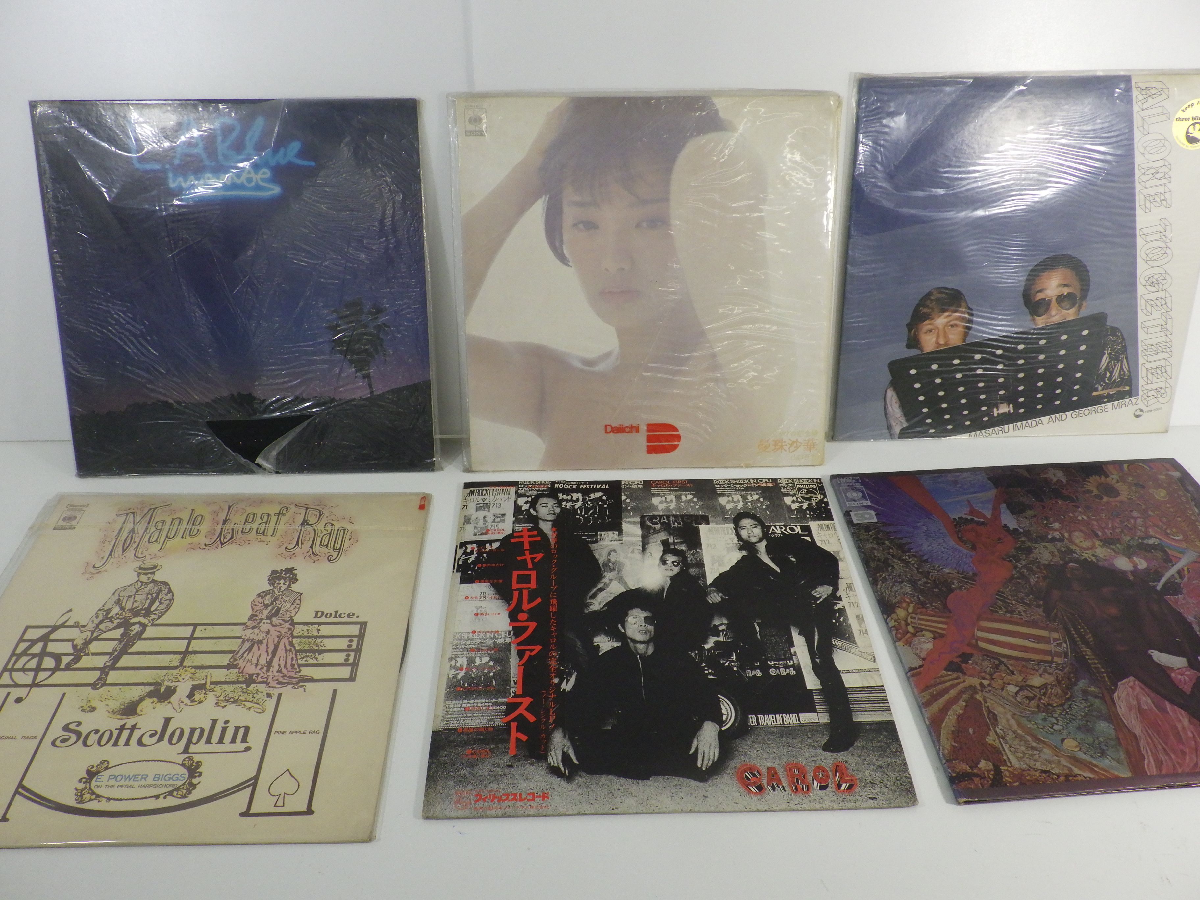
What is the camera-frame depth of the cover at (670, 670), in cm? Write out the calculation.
Edge pixels: (425, 780), (911, 780)
Real span across the line of sight ≈ 36.8 cm
Span in the image = 911 − 425 = 486 px
Focal length ≈ 970 px
Depth = focal length × real span / span in the image = 970 × 36.8 / 486 = 73.4 cm
